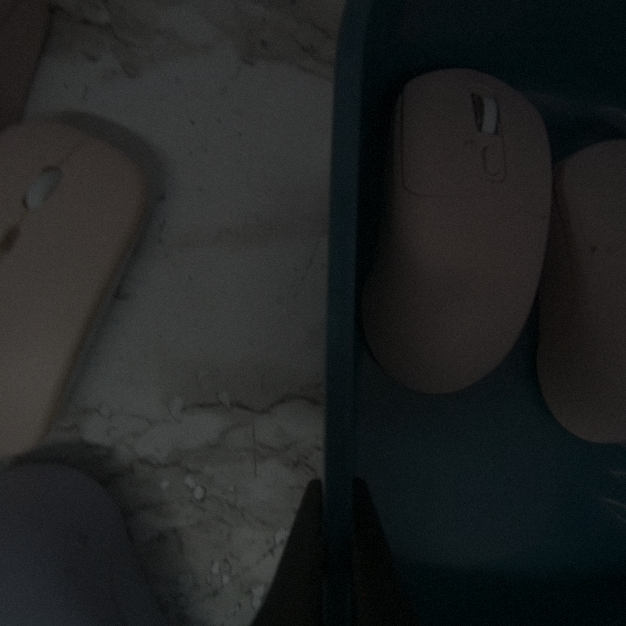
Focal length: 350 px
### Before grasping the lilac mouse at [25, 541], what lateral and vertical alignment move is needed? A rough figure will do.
109 millimetres to the left and 34 millimetres down.

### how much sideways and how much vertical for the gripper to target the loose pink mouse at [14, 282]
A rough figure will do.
106 millimetres to the left and 44 millimetres up.

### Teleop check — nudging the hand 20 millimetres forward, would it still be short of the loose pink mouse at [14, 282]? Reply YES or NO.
YES.

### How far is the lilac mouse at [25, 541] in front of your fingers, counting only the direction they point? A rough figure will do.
10 millimetres.

